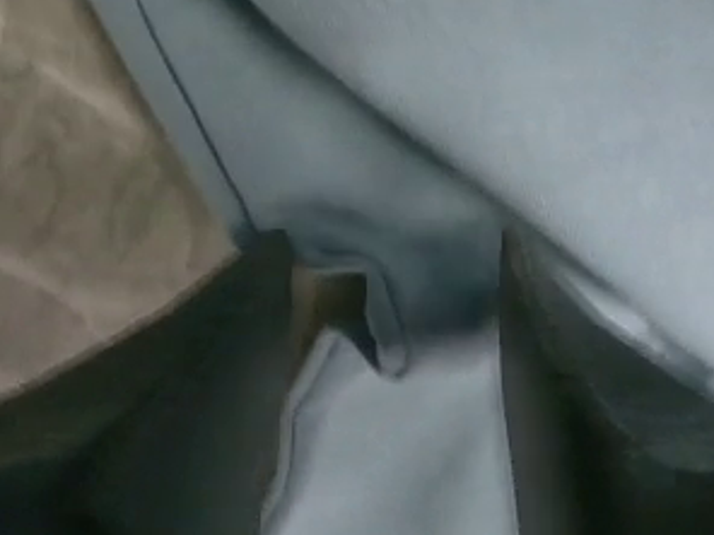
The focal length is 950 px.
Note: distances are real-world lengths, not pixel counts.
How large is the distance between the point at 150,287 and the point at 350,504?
0.214 feet

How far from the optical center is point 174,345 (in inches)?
3.95

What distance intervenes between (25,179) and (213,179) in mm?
27

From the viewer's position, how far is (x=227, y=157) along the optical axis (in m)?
0.148

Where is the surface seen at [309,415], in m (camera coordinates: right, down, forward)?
(-0.008, 0.026, 0.179)

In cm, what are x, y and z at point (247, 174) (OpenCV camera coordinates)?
(-1.7, -1.5, 15.1)

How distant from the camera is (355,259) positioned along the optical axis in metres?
0.162

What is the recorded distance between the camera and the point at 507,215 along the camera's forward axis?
0.169 m

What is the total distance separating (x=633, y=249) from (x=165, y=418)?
0.125 metres

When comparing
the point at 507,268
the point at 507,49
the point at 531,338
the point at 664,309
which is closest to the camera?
the point at 531,338

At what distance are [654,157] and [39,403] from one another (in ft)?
0.428

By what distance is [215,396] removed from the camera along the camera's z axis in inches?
3.92

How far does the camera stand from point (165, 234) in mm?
155

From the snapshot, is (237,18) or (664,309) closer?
(237,18)

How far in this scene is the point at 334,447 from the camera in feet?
0.607

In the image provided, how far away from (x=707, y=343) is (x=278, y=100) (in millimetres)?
115

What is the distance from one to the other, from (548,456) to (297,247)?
8.2cm

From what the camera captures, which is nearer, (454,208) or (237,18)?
(237,18)

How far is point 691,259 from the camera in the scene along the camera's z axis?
19.5 cm

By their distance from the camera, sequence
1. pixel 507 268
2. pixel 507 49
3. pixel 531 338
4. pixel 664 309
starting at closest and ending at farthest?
pixel 531 338
pixel 507 268
pixel 507 49
pixel 664 309

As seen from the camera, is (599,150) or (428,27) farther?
(599,150)

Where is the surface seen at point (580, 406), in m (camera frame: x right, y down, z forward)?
(0.019, 0.012, 0.083)

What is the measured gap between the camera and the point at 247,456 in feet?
0.382
